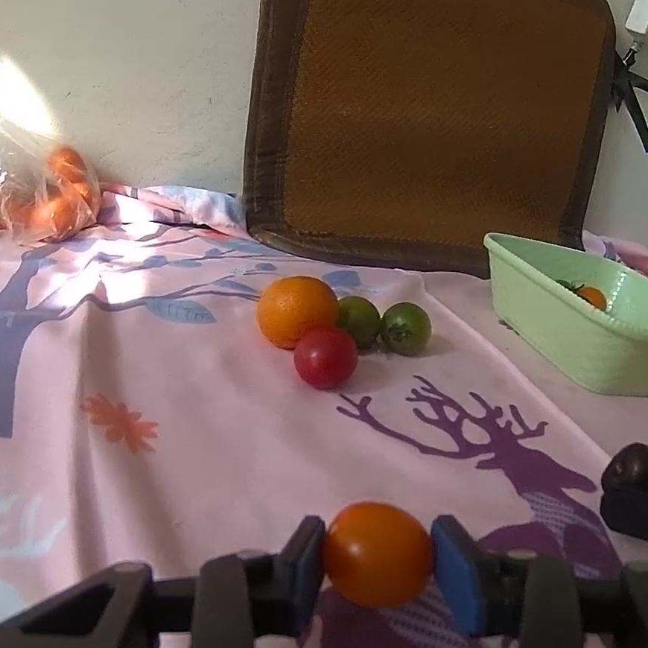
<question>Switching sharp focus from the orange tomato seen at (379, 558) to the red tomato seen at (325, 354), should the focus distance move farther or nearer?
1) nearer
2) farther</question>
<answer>2</answer>
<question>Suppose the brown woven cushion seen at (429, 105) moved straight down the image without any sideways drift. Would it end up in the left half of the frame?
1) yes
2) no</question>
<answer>2</answer>
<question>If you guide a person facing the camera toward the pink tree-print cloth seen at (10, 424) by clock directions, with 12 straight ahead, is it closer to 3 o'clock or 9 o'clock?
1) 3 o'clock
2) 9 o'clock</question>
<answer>1</answer>
